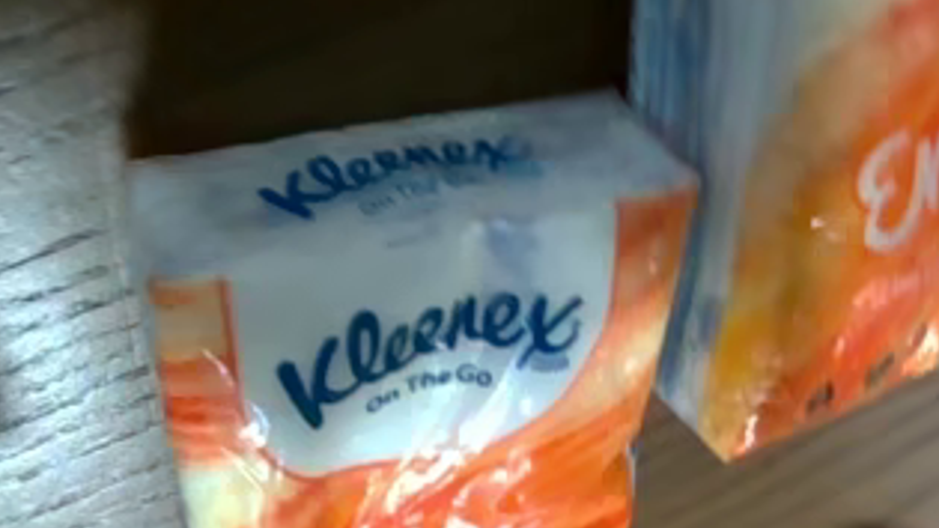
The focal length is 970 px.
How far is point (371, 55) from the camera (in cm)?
9.8
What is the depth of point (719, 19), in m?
0.085
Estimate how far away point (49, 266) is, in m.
0.097
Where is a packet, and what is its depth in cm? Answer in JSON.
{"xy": [406, 269], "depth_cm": 7.9}
